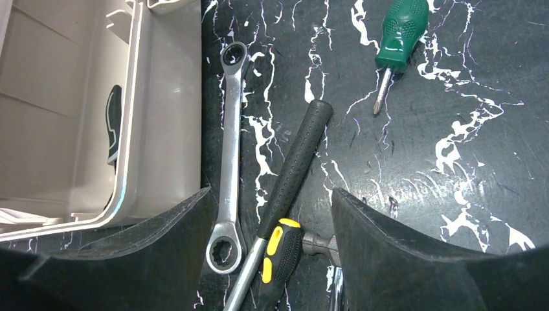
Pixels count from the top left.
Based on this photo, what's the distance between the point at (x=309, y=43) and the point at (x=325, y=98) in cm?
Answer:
~6.4 cm
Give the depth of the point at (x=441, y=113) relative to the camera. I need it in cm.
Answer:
22.0 cm or so.
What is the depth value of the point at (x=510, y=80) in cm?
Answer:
About 20.8 cm.
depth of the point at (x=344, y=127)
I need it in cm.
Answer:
I'd say 24.5 cm.
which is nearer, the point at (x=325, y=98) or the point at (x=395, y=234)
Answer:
I'd say the point at (x=395, y=234).
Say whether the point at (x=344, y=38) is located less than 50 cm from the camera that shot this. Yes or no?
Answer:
Yes
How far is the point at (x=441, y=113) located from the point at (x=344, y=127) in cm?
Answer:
roughly 7.6 cm
